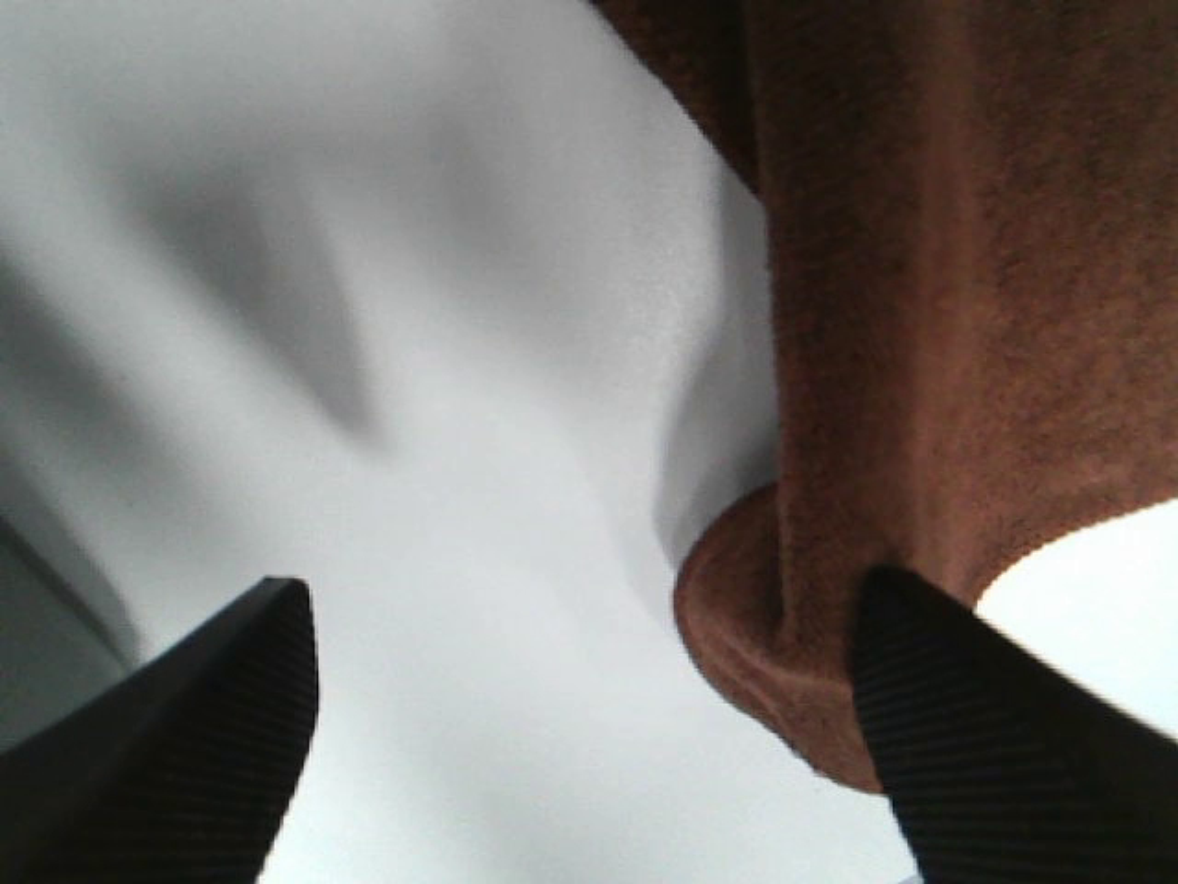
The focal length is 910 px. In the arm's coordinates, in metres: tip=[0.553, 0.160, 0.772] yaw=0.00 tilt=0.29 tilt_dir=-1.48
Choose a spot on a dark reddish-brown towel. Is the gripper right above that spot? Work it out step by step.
Dark reddish-brown towel: pixel (959, 164)
Where the gripper would land: (576, 422)
Offset right in the picture ≈ 0.052 m
Offset up in the picture ≈ 0.050 m
Picture right, in the arm's axes = (cos(yaw), sin(yaw)) = (cos(0.00), sin(0.00)) = (1.000, 0.000)
Picture up, in the arm's axes = (-sin(yaw), cos(yaw)) = (0.000, 1.000)
Move = offset right × picture right + offset up × picture up = 0.052 × (1.000, 0.000) + 0.050 × (0.000, 1.000) = (0.052, 0.050) m
New position = tip + move = (0.553, 0.160) + (0.052, 0.050) = (0.605, 0.210) m
Length of the move = √(0.052² + 0.050²) = 0.072 m
Lined up (within 0.02 m)? 0.072 ≥ 0.02, so no
